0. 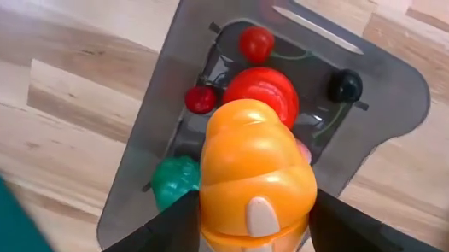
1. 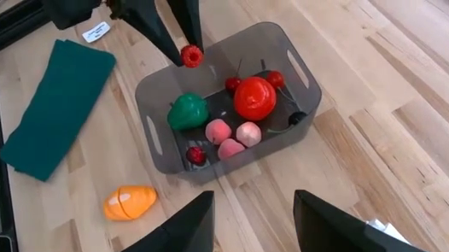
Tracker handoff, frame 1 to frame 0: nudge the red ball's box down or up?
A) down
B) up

A

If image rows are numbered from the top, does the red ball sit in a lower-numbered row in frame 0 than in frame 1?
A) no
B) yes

A

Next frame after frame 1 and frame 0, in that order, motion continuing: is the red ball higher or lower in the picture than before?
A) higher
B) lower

B

